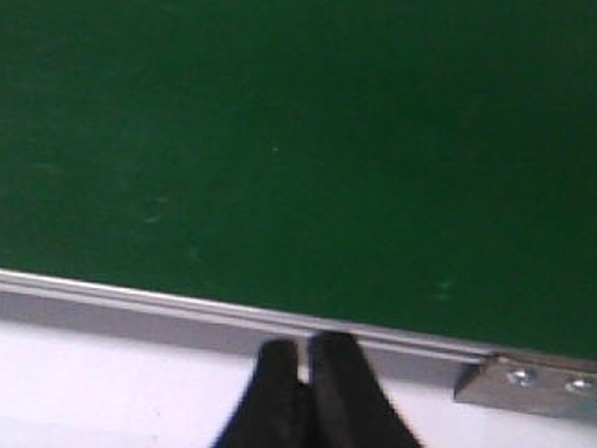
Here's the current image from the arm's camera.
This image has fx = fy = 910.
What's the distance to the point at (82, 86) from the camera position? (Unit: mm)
264 mm
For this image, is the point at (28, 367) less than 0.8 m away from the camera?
Yes
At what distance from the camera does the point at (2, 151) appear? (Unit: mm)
257 mm
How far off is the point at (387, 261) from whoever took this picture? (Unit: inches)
9.9 in
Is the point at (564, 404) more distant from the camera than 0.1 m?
Yes
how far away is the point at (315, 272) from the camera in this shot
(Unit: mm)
250 mm
